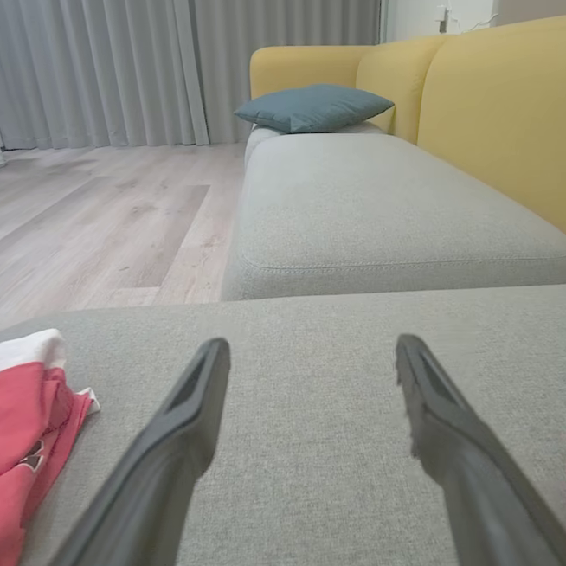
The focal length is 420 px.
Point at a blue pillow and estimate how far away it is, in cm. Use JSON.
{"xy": [320, 106], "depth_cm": 158.4}
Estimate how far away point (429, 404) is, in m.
0.080
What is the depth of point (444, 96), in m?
1.288
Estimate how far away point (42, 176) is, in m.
2.581
